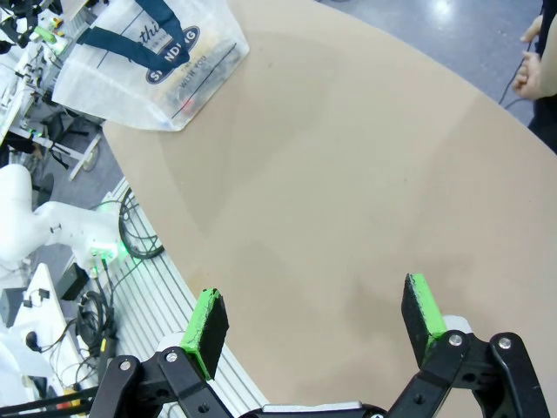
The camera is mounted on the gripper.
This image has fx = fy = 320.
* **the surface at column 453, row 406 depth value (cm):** 33
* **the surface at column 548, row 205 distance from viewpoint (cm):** 32
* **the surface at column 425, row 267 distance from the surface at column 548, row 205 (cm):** 21
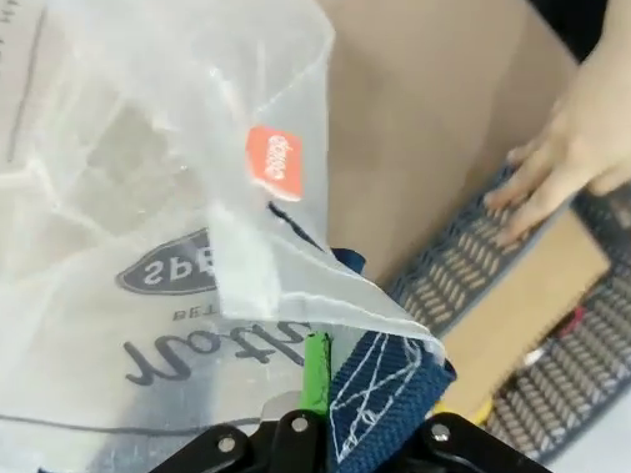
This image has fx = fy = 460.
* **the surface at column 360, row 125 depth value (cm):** 38
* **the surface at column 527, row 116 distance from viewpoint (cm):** 38
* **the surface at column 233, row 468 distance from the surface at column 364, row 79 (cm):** 34
